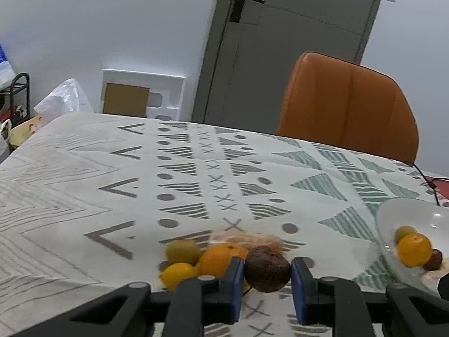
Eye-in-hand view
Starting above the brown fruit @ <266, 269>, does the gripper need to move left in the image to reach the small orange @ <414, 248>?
No.
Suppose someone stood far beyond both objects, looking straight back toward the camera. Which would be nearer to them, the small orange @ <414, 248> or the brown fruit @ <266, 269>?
The small orange.
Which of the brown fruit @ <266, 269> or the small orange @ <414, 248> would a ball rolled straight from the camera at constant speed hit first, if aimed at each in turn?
The brown fruit.
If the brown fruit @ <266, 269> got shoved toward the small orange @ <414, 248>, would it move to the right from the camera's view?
Yes.
